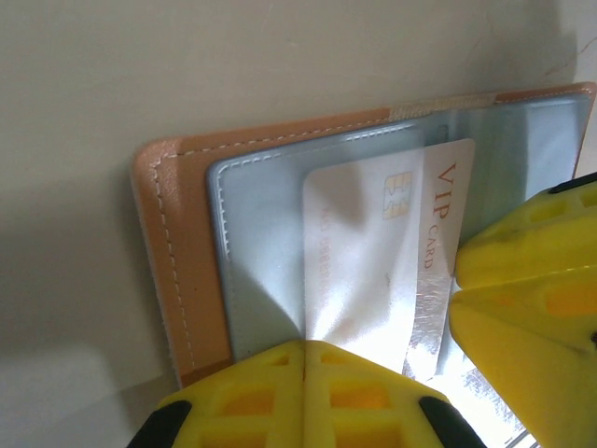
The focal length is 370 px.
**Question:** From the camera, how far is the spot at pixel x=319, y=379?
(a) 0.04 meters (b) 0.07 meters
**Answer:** b

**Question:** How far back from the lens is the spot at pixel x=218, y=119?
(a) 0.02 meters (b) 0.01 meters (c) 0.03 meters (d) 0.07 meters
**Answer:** d

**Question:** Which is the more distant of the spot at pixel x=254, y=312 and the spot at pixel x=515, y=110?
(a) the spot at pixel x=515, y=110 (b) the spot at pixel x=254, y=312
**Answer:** a

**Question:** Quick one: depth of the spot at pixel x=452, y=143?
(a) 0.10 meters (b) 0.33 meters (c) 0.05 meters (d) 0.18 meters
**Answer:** a

